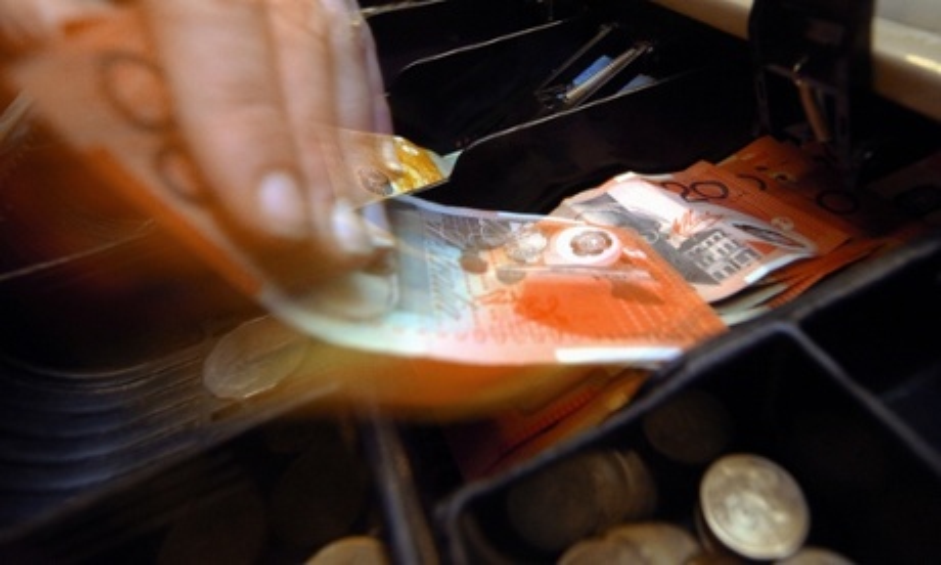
The banknote near (x=516, y=291) has a depth from the camera of 19.9 cm.
Comparing how far pixel (x=764, y=338) and pixel (x=461, y=269) are from the camera, the nearer is pixel (x=764, y=338).
From the viewpoint of this photo, pixel (x=917, y=338) is 17.4 cm away.
The camera sees pixel (x=727, y=482) at a depth of 16.3 cm.
The vector from pixel (x=917, y=338) to the banknote near (x=516, y=291) has a length of 9.5 cm.
